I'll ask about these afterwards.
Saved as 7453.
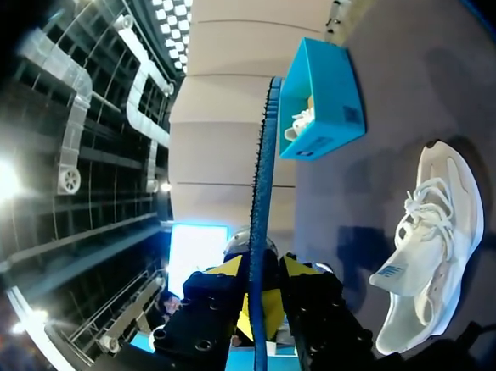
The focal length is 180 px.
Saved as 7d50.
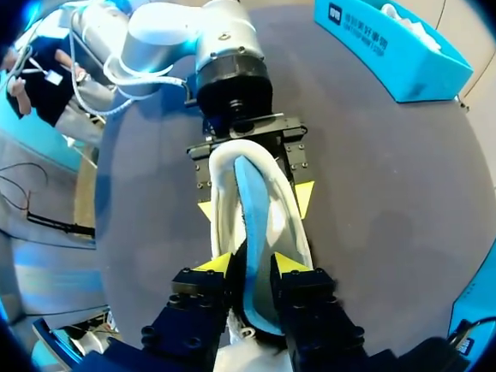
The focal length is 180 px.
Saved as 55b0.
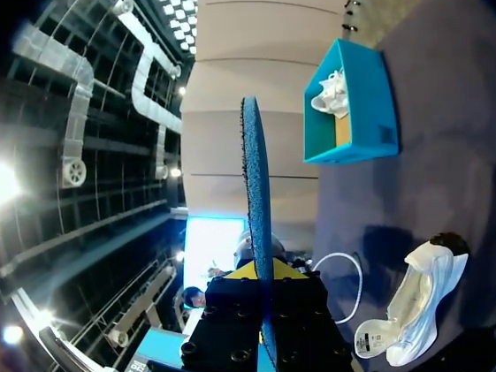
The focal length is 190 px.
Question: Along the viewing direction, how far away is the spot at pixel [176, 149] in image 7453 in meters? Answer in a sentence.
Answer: The camera is 1.83m from the spot at pixel [176, 149] in image 7453.

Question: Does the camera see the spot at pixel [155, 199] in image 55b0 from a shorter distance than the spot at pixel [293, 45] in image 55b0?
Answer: No.

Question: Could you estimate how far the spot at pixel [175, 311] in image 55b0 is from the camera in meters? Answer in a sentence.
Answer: I'd say 4.70m.

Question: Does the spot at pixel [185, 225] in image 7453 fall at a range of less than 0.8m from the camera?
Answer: No.

